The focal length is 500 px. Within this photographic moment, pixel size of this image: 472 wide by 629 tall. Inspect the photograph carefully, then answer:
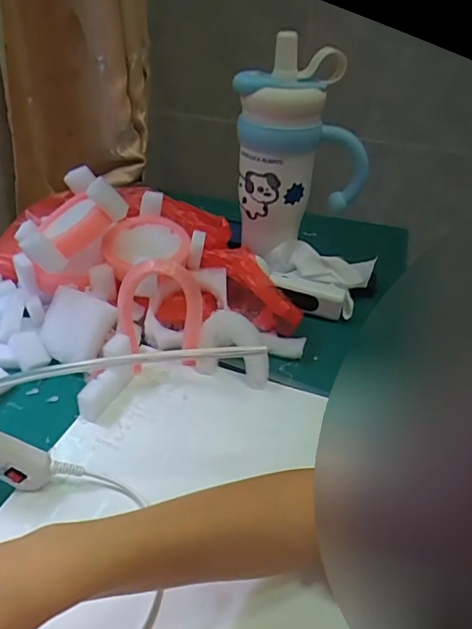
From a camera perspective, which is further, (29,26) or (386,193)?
(386,193)

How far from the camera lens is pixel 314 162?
634 mm

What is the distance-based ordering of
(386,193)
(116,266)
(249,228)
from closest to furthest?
(116,266)
(249,228)
(386,193)

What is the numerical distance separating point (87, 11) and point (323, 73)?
1.230 ft

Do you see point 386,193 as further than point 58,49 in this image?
Yes

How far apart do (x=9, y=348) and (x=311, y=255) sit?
0.383 meters

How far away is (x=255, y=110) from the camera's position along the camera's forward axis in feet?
1.891

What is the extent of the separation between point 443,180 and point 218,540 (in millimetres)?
1136

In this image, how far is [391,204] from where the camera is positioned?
4.072 ft

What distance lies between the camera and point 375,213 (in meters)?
1.236

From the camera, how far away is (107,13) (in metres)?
0.751

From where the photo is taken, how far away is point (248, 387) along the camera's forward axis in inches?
20.10

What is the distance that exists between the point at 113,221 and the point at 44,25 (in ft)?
1.496

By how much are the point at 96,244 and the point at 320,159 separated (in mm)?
293

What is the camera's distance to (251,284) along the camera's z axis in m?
0.579

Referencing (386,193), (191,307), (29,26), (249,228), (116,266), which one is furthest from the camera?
(386,193)

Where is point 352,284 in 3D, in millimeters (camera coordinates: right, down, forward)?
(153, -40, 663)

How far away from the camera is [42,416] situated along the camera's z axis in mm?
496

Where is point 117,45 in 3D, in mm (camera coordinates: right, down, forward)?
(-182, -412, 775)

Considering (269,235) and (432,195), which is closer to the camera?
(269,235)

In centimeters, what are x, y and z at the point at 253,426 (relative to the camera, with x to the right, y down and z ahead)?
(1.7, 10.6, 48.0)

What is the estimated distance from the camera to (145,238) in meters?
0.590

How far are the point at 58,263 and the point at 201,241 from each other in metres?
0.159
